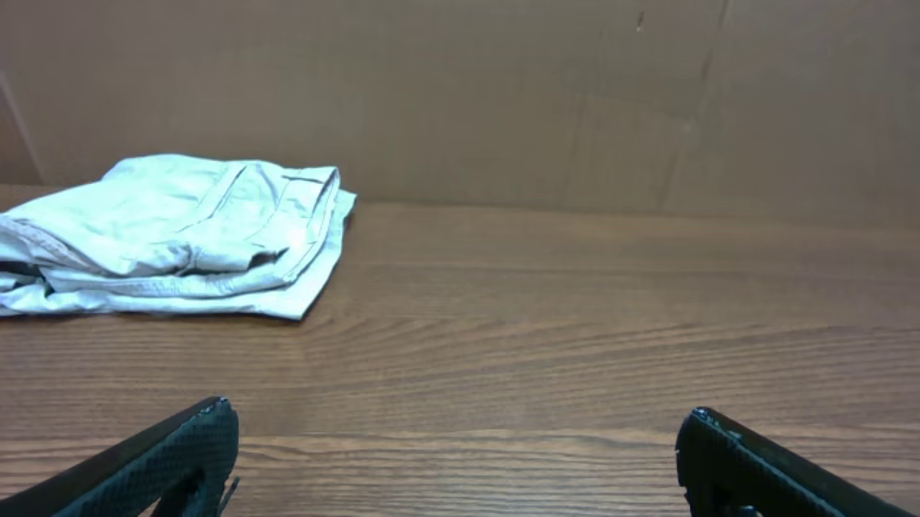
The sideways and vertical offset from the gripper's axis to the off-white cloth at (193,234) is 0.240m to the left and 0.090m down.
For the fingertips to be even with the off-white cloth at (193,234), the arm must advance 0.311m.
